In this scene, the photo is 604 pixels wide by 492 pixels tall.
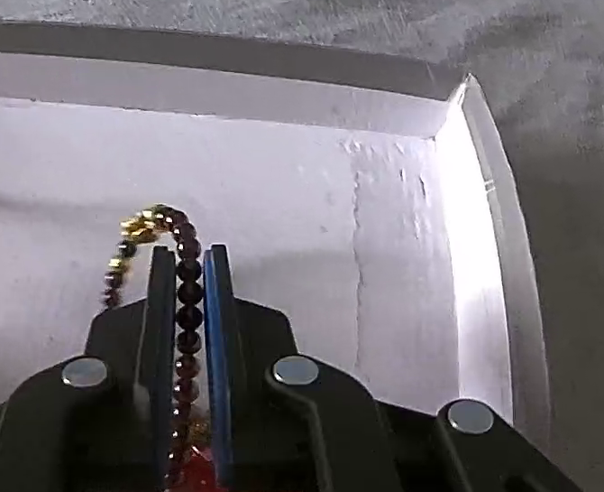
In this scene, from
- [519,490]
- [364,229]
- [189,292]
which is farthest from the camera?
[364,229]

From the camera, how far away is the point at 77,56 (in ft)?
0.58

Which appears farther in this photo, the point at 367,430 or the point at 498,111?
the point at 498,111

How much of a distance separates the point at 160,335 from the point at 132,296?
0.245ft

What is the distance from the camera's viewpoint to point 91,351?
0.09 metres

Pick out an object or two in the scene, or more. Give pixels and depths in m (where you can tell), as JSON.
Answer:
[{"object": "small-bead bracelet", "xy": [187, 307]}, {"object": "white tray", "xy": [480, 171], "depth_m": 0.172}]

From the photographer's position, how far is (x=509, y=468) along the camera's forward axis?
0.07 meters

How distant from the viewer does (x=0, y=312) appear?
0.15 m

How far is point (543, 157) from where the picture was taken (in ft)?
0.73

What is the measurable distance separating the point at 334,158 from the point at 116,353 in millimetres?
126

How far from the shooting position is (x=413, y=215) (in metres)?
0.19

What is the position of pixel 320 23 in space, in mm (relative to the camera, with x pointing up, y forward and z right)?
(104, 249, 11)

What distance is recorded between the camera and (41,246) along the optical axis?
0.540 ft

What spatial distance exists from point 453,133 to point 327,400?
13.2 cm

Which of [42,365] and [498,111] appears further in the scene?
[498,111]

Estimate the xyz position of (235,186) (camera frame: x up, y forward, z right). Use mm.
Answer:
(20, 186, -22)

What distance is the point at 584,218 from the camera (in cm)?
21.0

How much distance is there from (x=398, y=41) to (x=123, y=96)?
0.14 meters
